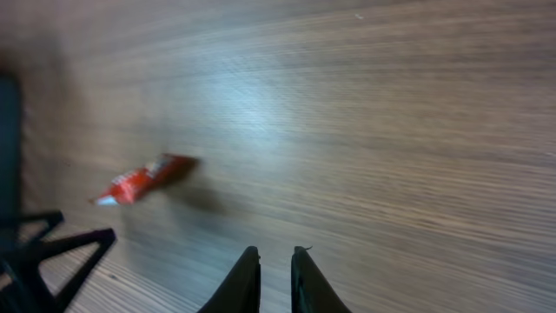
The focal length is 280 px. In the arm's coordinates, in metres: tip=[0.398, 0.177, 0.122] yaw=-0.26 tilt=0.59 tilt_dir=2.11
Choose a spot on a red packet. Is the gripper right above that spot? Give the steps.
Red packet: at (140, 181)
Where the gripper would land: (351, 198)
Error right in the picture ≈ -0.217 m
Error up in the picture ≈ 0.001 m
Picture right, in the arm's axes = (cos(yaw), sin(yaw)) = (cos(-0.26), sin(-0.26)) = (0.966, -0.257)
Picture up, in the arm's axes = (-sin(yaw), cos(yaw)) = (0.257, 0.966)
Move = error right × picture right + error up × picture up = -0.217 × (0.966, -0.257) + 0.001 × (0.257, 0.966) = (-0.209, 0.057) m
New position = tip + move = (0.398, 0.177) + (-0.209, 0.057) = (0.189, 0.234) m
Distance to move = √((-0.209)² + 0.057²) = 0.217 m
Lined up (within 0.02 m)? 0.217 ≥ 0.02, so no
